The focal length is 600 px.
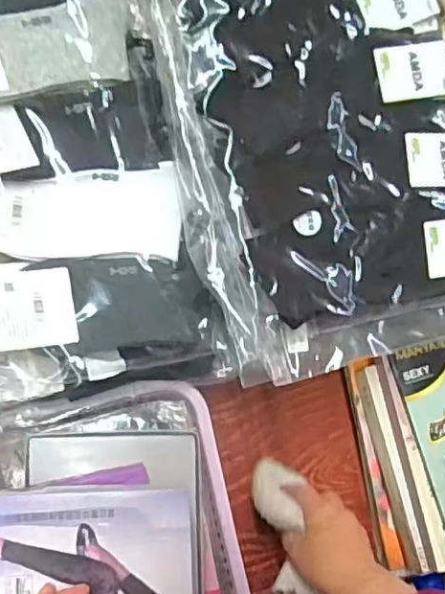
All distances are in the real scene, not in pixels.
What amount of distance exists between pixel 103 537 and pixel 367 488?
0.34m

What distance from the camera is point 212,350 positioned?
0.59 m

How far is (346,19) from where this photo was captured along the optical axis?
0.61 meters

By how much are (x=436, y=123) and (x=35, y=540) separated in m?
0.51

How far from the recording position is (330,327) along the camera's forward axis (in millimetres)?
549

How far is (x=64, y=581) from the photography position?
419 mm

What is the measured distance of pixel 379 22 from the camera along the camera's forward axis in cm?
63.4

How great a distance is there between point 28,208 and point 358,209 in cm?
29.4

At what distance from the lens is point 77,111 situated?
23.05 inches

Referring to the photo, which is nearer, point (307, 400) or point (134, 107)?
point (134, 107)

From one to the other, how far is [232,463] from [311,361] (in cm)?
17.8

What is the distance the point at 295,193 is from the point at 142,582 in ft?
1.18

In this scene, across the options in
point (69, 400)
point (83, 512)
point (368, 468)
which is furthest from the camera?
point (368, 468)

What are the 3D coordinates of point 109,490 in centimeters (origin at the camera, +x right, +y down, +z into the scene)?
(-8.8, 15.0, 44.5)

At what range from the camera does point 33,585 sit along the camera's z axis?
414 millimetres

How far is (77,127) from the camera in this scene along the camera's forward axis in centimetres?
58.3

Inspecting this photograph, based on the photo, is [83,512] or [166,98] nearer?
[83,512]

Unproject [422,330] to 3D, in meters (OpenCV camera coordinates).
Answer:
(0.200, 0.037, 0.602)

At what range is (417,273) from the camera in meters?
0.57

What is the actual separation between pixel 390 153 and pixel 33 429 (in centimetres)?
42.0

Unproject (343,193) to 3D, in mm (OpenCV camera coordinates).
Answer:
(109, -88, 571)

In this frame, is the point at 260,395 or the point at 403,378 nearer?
the point at 403,378

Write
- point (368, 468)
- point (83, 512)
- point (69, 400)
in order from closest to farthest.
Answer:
point (83, 512) < point (69, 400) < point (368, 468)
